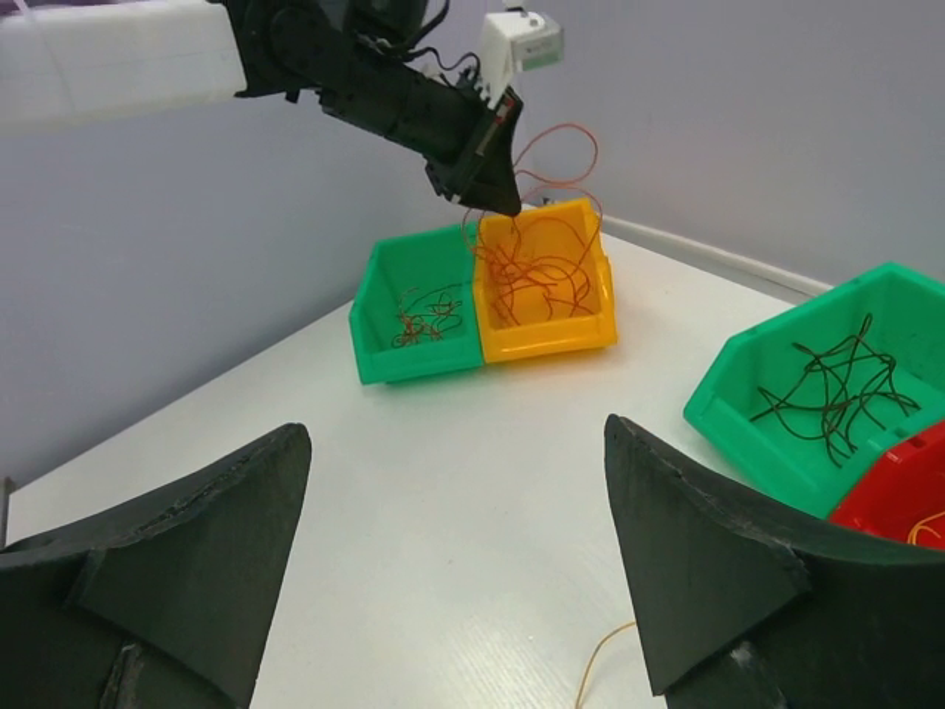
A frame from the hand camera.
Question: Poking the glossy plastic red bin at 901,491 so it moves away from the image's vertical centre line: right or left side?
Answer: left

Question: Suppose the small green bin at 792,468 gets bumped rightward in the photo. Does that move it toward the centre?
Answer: no

